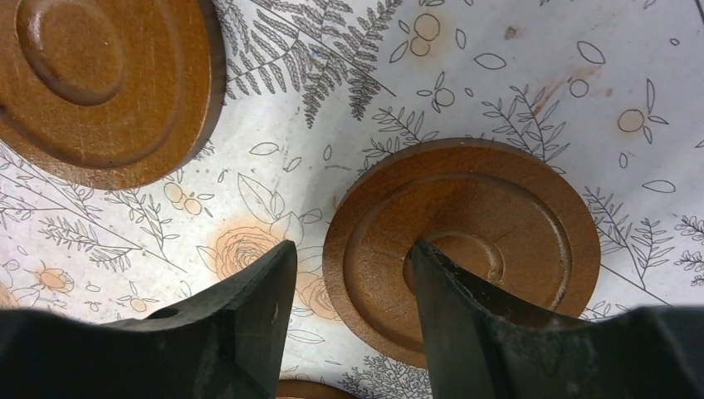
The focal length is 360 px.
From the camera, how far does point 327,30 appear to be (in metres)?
0.125

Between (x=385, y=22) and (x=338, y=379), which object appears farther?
(x=338, y=379)

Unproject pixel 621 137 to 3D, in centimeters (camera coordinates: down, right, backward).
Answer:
(-2.4, 9.5, -12.7)

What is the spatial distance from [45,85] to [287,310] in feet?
0.419

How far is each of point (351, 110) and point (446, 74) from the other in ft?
0.118

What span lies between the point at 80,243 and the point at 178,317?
0.151m

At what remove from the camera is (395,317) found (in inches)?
6.45

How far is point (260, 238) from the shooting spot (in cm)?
16.4

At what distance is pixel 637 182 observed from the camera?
0.436 feet

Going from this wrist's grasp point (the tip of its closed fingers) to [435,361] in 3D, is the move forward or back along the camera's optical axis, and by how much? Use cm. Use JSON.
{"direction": "back", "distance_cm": 4.1}

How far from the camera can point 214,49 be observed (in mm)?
126

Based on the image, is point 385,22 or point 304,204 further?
point 304,204

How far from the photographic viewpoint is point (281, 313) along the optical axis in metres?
0.121

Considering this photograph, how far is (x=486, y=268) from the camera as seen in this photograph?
0.146 m

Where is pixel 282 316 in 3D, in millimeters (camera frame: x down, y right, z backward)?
(39, -25, -123)

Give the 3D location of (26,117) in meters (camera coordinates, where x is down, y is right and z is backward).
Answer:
(-0.035, -0.133, -0.144)

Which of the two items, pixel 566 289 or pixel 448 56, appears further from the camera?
pixel 566 289

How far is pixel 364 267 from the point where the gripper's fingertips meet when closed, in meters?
0.011

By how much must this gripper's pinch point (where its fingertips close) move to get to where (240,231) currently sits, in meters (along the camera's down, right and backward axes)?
(-0.006, -0.052, -0.015)

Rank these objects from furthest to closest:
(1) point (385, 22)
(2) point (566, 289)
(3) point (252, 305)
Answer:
(2) point (566, 289)
(1) point (385, 22)
(3) point (252, 305)

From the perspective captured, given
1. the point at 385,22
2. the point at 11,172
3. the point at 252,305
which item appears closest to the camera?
the point at 252,305

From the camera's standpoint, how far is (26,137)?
146 mm

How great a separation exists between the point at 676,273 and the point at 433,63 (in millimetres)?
132

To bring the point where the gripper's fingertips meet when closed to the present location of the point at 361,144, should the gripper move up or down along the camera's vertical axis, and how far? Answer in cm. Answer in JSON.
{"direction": "up", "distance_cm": 4.1}

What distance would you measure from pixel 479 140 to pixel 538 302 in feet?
0.239

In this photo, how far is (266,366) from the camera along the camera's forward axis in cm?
10.2

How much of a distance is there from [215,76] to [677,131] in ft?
0.541
